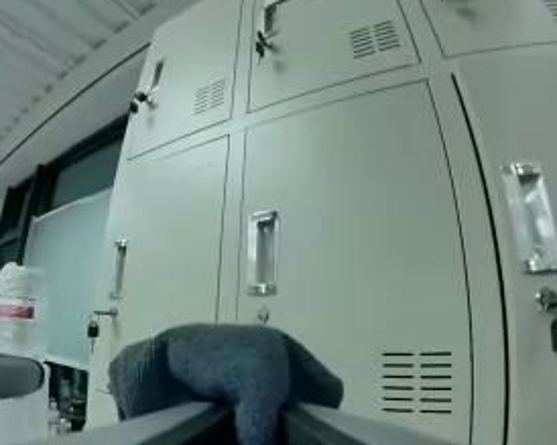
Camera distance of the cloth seen at (257, 387)? Round it. Roughly 10 centimetres.
Please verify whether the lens is less than 10 centimetres from pixel (417, 419). Return a boolean. False
Looking at this photo, is pixel (336, 21) or pixel (523, 320) farther from where the picture was taken? Pixel (336, 21).
From where this photo was taken, how far away is pixel (436, 94)? Round it. Roughly 35 centimetres.
Report the point-to-point distance between the cloth seen at (257, 387) and pixel (64, 250). Round it. Roughly 265 centimetres.
